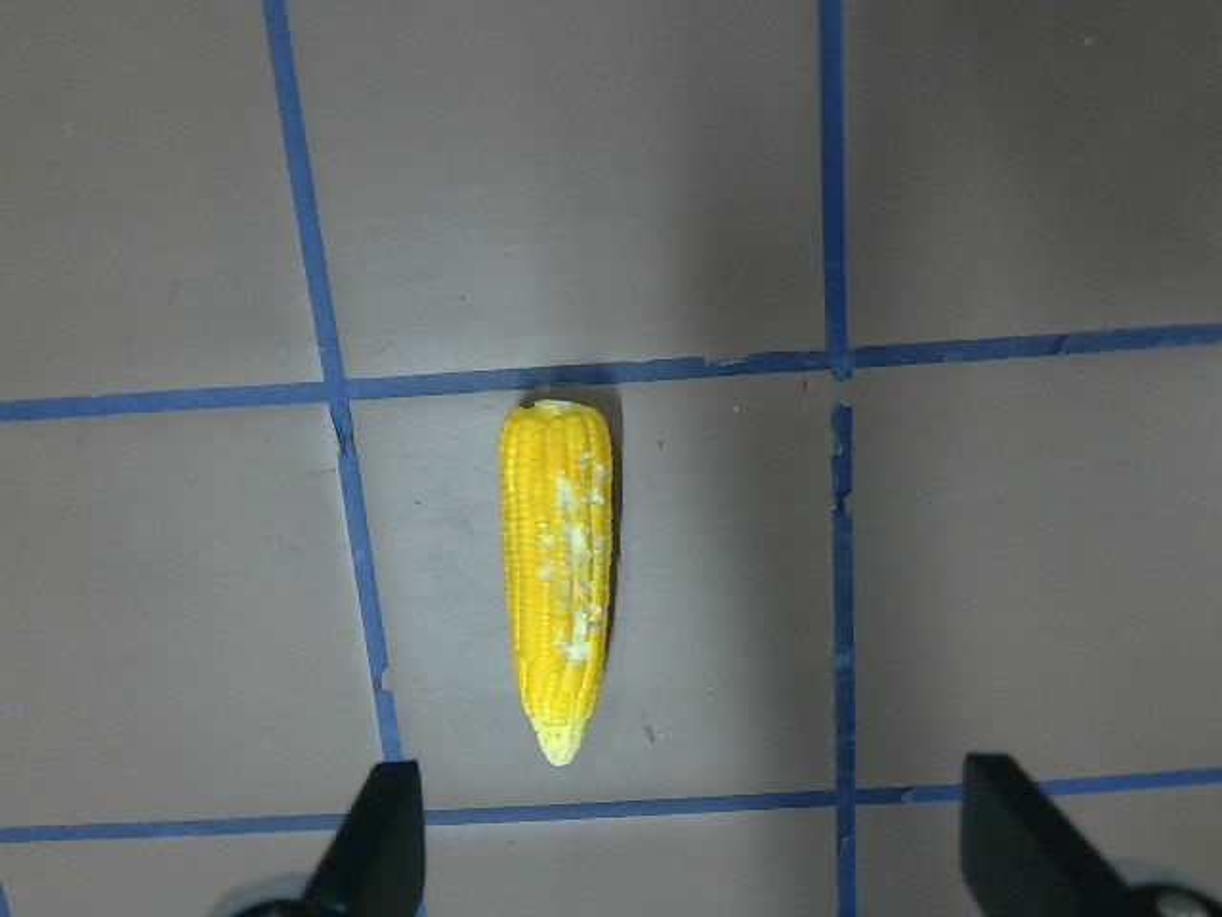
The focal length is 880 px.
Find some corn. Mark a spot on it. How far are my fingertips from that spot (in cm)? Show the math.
Where the fingertips would meet: pixel (684, 779), depth ≈ 16.0 cm
Corn: pixel (554, 440), depth ≈ 37.1 cm
Forward = object depth - fingertip depth = 37.1 - 16.0 = 21.1 cm
Right of the fingertips ≈ -3.9 cm
Down from the fingertips ≈ -6.5 cm
Total distance = √(forward² + right² + down²) = √(21.1² + (-3.9)² + (-6.5)²) = 22.4 cm
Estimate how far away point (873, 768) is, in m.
0.465
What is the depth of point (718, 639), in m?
0.443
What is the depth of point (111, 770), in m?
0.464
